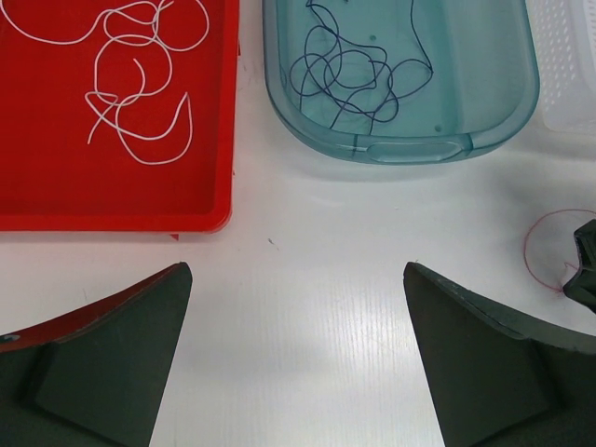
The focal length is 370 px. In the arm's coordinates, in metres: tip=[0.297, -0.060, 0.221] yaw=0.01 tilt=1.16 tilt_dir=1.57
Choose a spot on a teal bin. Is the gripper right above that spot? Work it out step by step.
Teal bin: at (377, 81)
Going straight down, the gripper lands at: (294, 305)
Offset right in the picture: about 0.093 m
Offset up in the picture: about 0.250 m
Picture right, in the arm's axes = (cos(yaw), sin(yaw)) = (cos(0.01), sin(0.01)) = (1.000, 0.010)
Picture up, in the arm's axes = (-sin(yaw), cos(yaw)) = (-0.010, 1.000)
Move = offset right * picture right + offset up * picture up = 0.093 * (1.000, 0.010) + 0.250 * (-0.010, 1.000) = (0.090, 0.251) m
New position = tip + move = (0.297, -0.060) + (0.090, 0.251) = (0.387, 0.191) m
Distance to move = sqrt(0.090^2 + 0.251^2) = 0.267 m
Lined up (within 0.02 m)? 0.267 >= 0.02, so no
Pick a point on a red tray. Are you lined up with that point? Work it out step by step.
Red tray: at (60, 183)
Going straight down, the gripper lands at: (294, 305)
Offset right in the picture: about -0.238 m
Offset up in the picture: about 0.117 m
Picture right, in the arm's axes = (cos(yaw), sin(yaw)) = (cos(0.01), sin(0.01)) = (1.000, 0.010)
Picture up, in the arm's axes = (-sin(yaw), cos(yaw)) = (-0.010, 1.000)
Move = offset right * picture right + offset up * picture up = -0.238 * (1.000, 0.010) + 0.117 * (-0.010, 1.000) = (-0.239, 0.115) m
New position = tip + move = (0.297, -0.060) + (-0.239, 0.115) = (0.058, 0.055) m
Distance to move = sqrt((-0.239)^2 + 0.115^2) = 0.265 m
Lined up (within 0.02 m)? 0.265 >= 0.02, so no
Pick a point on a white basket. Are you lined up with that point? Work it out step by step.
White basket: at (563, 23)
Going straight down, the gripper lands at: (294, 305)
Offset right in the picture: about 0.251 m
Offset up in the picture: about 0.254 m
Picture right, in the arm's axes = (cos(yaw), sin(yaw)) = (cos(0.01), sin(0.01)) = (1.000, 0.010)
Picture up, in the arm's axes = (-sin(yaw), cos(yaw)) = (-0.010, 1.000)
Move = offset right * picture right + offset up * picture up = 0.251 * (1.000, 0.010) + 0.254 * (-0.010, 1.000) = (0.248, 0.257) m
New position = tip + move = (0.297, -0.060) + (0.248, 0.257) = (0.545, 0.197) m
Distance to move = sqrt(0.248^2 + 0.257^2) = 0.357 m
Lined up (within 0.02 m)? 0.357 >= 0.02, so no
